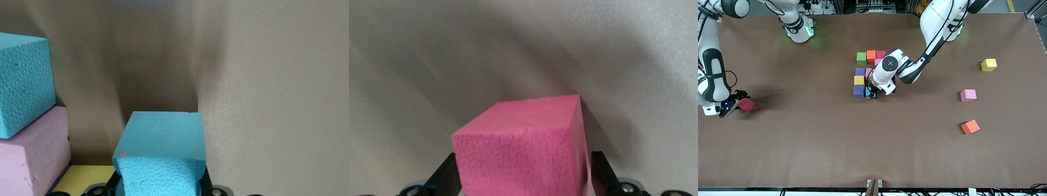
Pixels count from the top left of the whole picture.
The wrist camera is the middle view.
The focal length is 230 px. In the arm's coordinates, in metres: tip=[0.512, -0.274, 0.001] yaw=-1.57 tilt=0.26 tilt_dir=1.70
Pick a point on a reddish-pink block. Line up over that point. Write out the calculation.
Reddish-pink block: pixel (523, 162)
Spot straight below the gripper: (527, 157)
Error right in the image ≈ 0.017 m
Error up in the image ≈ 0.028 m, after correcting for the viewing angle (in raw pixels, the point is below the landing spot)
Image right, in the arm's axes = (cos(yaw), sin(yaw)) = (cos(-1.57), sin(-1.57)) = (0.001, -1.000)
Image up, in the arm's axes = (-sin(yaw), cos(yaw)) = (1.000, 0.001)
Move = error right * image right + error up * image up = 0.017 * (0.001, -1.000) + 0.028 * (1.000, 0.001) = (0.028, -0.017) m
New position = tip + move = (0.512, -0.274) + (0.028, -0.017) = (0.540, -0.291) m
Length of the move = sqrt(0.028^2 + (-0.017)^2) = 0.033 m
Already lined up (within 0.02 m)? 0.033 >= 0.02, so no
